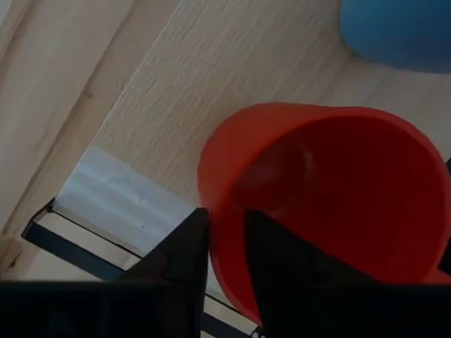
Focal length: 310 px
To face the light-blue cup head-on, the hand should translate 7 cm right and 6 cm up.
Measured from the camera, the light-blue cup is 11 cm away.
